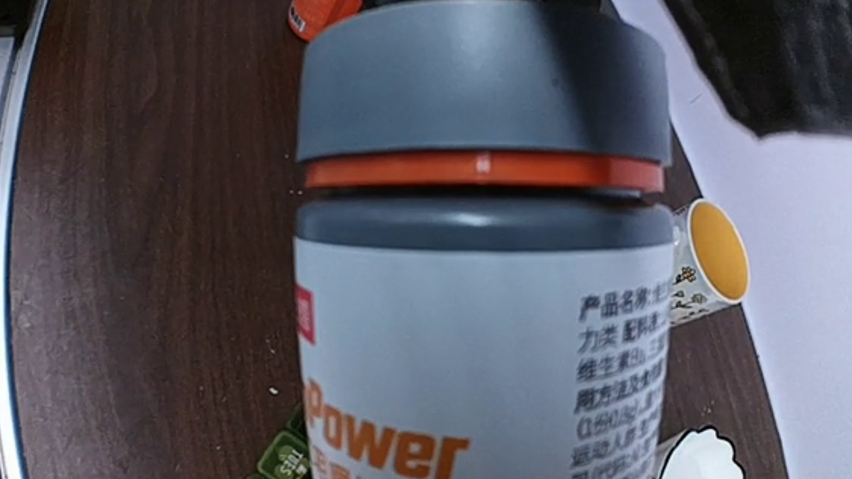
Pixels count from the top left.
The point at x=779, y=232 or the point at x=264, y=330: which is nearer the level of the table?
point at x=264, y=330

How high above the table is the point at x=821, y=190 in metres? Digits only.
0.143

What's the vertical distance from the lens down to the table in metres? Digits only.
0.309

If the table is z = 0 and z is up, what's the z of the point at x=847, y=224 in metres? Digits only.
0.159

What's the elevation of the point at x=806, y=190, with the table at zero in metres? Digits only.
0.125

